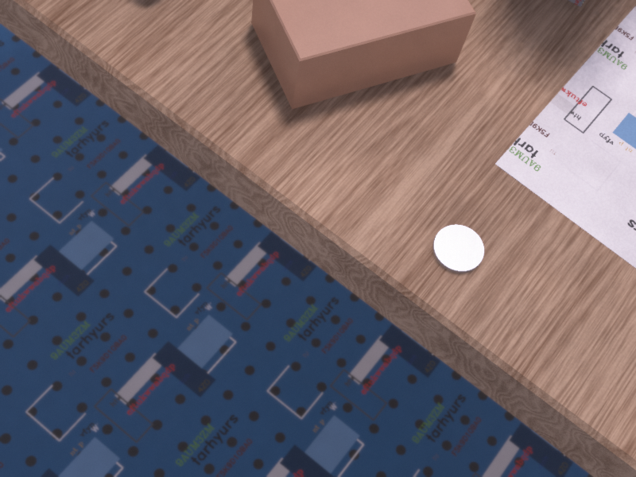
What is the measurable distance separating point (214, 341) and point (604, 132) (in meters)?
0.824

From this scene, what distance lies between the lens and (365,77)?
13.50 inches

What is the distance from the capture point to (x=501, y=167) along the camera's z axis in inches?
13.45

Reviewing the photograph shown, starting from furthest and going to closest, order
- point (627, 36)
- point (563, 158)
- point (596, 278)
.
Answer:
point (627, 36) → point (563, 158) → point (596, 278)

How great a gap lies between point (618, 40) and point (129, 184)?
0.912 meters

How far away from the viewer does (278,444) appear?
1.077m

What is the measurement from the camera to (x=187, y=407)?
1.083 meters

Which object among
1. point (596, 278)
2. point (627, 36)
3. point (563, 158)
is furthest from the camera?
point (627, 36)

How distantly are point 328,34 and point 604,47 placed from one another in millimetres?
127

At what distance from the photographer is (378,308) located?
337 millimetres

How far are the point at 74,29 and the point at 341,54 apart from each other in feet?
0.349

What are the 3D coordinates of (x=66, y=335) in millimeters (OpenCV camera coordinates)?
(-309, 119, 1105)

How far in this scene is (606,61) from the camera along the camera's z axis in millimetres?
370

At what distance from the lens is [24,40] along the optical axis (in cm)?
37.5

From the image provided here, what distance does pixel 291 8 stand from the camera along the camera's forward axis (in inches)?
12.79

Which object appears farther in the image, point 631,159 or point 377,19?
point 631,159

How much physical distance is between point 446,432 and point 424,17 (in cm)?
84.8

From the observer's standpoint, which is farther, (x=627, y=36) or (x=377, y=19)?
(x=627, y=36)

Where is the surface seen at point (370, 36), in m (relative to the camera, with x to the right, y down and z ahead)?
(0.019, -0.072, 0.323)

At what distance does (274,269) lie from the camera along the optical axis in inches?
46.31

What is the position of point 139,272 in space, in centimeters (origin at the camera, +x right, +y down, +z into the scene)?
(-22.8, 4.3, 115.3)

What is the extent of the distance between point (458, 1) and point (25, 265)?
36.06 inches

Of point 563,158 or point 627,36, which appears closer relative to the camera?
point 563,158
